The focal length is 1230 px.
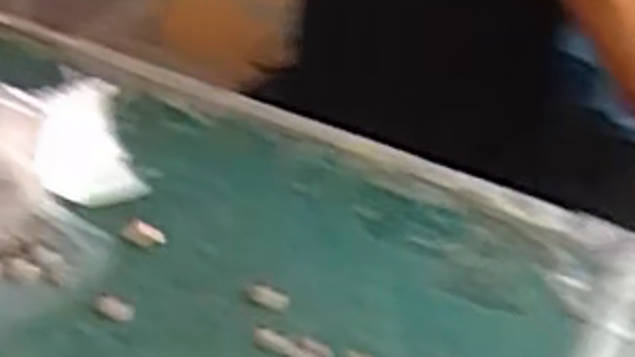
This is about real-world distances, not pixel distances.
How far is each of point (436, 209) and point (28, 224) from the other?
0.250 meters

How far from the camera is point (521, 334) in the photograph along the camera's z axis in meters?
0.664

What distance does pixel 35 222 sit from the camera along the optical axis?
0.649 meters

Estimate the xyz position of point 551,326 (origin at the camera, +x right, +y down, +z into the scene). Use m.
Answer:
(0.123, 0.078, 0.676)

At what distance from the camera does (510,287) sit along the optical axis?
70.1cm

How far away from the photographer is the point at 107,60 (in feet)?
2.797

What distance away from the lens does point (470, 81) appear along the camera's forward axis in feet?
5.302

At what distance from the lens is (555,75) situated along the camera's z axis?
155.0 centimetres

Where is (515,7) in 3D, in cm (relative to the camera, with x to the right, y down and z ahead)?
(24.4, -21.2, 155.3)

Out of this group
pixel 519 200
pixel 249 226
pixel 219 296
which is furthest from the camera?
pixel 519 200

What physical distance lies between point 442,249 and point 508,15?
2.896 ft

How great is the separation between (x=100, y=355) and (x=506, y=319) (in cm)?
22.1

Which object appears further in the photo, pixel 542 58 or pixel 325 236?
pixel 542 58

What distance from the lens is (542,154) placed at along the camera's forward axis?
5.441 feet

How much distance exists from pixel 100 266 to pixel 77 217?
0.101ft

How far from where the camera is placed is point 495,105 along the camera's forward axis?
1.632 m

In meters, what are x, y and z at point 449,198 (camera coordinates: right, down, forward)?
(0.080, 0.012, 0.770)

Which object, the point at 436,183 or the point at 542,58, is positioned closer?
the point at 436,183

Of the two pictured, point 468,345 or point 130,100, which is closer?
point 468,345

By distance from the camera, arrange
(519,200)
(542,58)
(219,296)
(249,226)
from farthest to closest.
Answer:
(542,58), (519,200), (249,226), (219,296)

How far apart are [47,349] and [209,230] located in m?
0.142

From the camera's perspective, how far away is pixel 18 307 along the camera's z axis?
60.8 centimetres

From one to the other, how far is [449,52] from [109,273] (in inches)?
40.36
